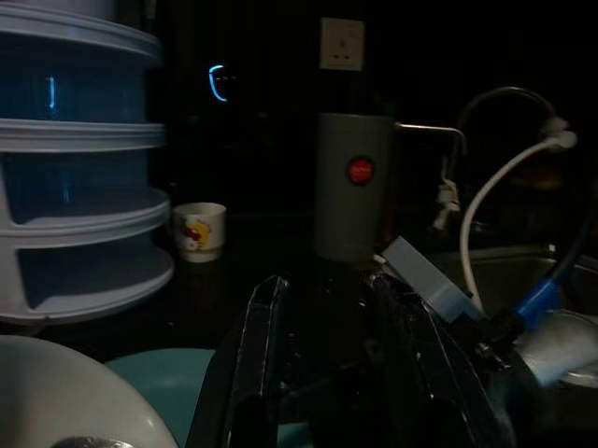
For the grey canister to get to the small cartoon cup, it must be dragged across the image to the left.
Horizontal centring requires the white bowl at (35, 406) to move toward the right.
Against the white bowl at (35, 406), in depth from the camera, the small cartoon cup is farther.
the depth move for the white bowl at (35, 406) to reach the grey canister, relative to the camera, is farther
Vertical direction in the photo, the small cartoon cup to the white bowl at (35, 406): down.
